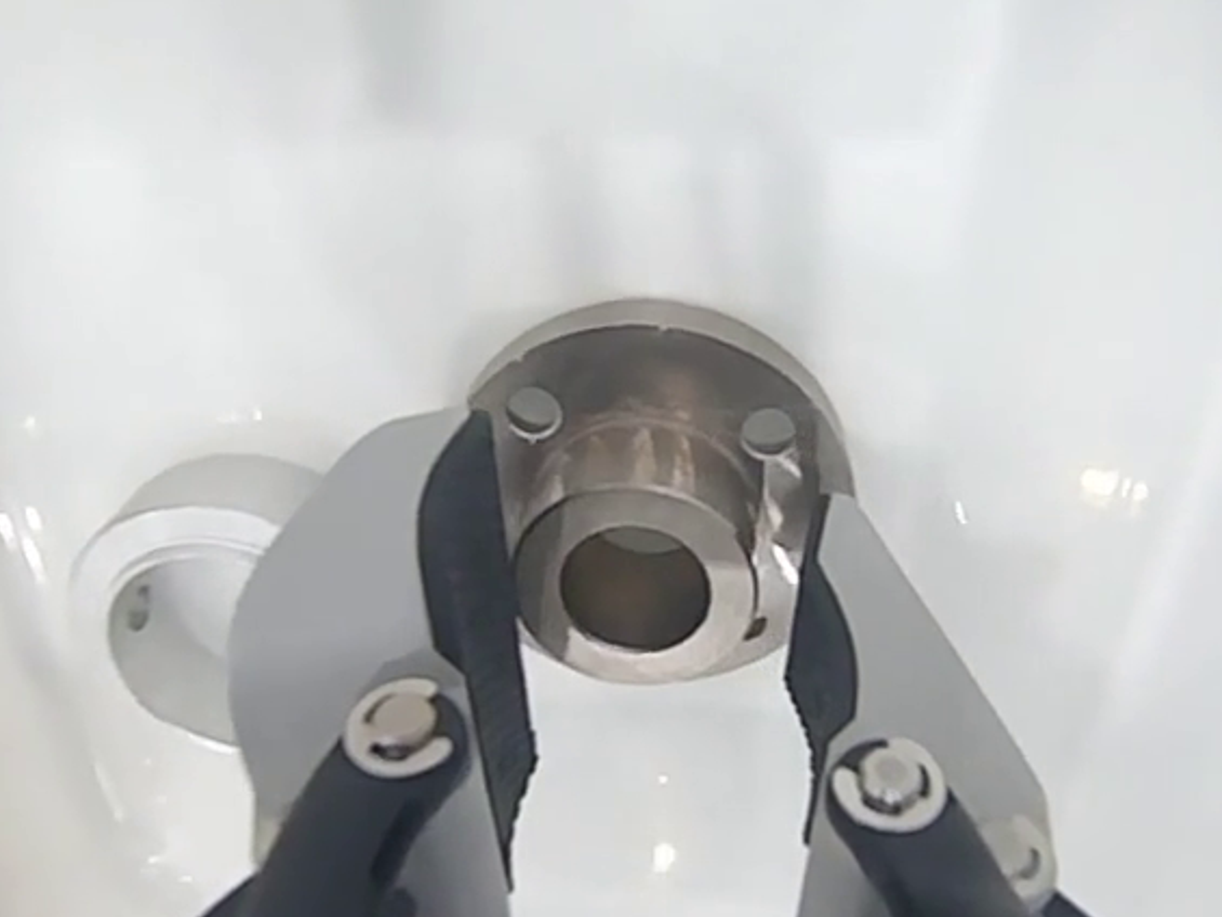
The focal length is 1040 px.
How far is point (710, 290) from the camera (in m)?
0.127
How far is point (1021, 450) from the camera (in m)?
0.136
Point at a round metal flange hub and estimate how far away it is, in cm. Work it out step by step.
Pixel: (669, 446)
Endpoints: (629, 303), (716, 671)
Span in the image = sqrt((716 - 629)**2 + (671 - 303)**2) = 378 px
Actual span ~ 4.8 cm
Depth = focal length * actual span / span in the image = 1040 * 4.8 / 378 = 13.2 cm
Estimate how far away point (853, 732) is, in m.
0.094
